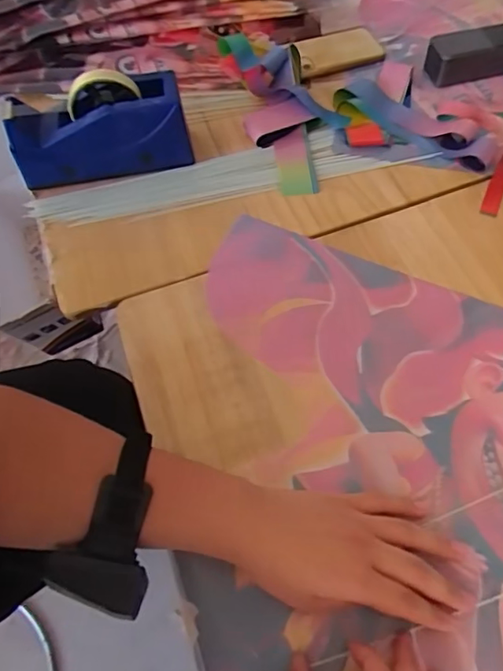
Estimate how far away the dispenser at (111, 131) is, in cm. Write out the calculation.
Edge pixels: (9, 148), (185, 116)
Physical span ≈ 21.5 cm
Span in pixels = √((185 - 9)² + (148 - 116)²) = 179 px
Focal length ≈ 540 px
Distance = focal length × physical span / span in pixels = 540 × 21.5 / 179 = 64.9 cm
